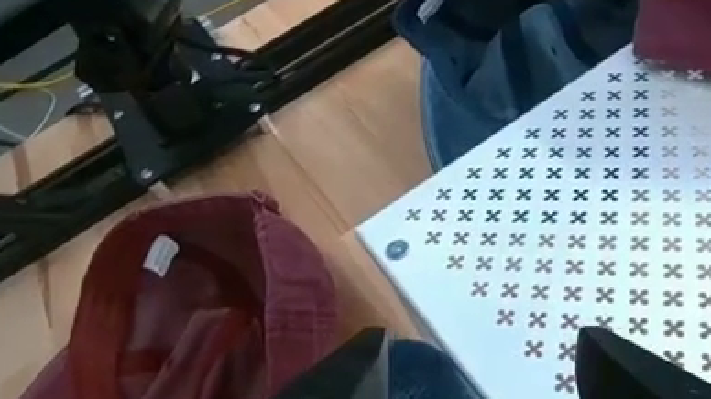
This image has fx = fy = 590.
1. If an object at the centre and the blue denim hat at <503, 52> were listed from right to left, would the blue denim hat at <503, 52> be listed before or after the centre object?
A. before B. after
A. before
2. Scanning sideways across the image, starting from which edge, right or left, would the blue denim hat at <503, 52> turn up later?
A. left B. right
A. left
